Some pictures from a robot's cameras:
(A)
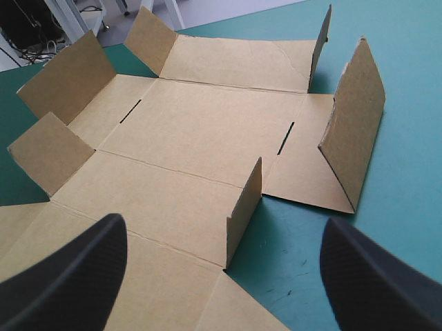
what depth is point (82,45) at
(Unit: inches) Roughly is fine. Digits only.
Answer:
22
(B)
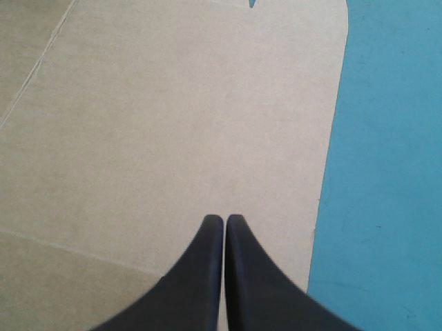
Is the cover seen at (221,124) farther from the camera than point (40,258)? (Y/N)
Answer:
Y
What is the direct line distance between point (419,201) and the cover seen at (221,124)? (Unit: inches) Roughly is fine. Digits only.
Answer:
7
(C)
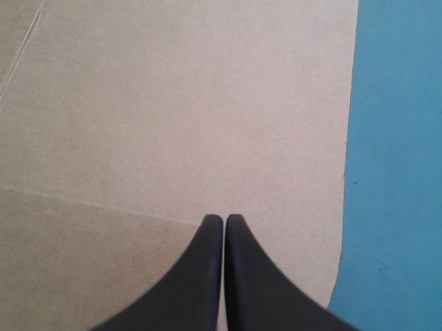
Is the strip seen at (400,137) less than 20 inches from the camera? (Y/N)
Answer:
Y
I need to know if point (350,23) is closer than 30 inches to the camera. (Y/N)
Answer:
Y
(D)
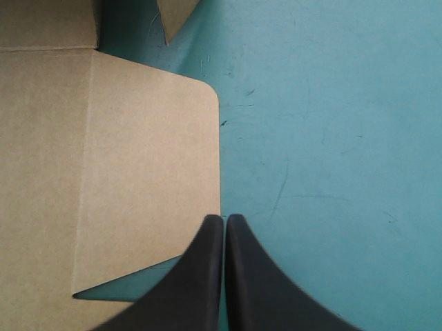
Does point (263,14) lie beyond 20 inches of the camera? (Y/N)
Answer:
N
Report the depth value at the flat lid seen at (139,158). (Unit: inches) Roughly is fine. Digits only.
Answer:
10
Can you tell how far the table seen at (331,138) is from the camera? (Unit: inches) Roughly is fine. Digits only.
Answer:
10
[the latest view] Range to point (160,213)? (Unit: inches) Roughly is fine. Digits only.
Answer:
9
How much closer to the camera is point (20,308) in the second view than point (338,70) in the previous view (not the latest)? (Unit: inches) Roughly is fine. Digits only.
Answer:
2
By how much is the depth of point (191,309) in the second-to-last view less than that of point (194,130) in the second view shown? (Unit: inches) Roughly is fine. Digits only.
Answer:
9
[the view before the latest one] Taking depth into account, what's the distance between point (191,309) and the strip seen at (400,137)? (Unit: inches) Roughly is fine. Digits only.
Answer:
11
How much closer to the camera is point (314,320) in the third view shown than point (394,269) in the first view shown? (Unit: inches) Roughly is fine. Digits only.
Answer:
1
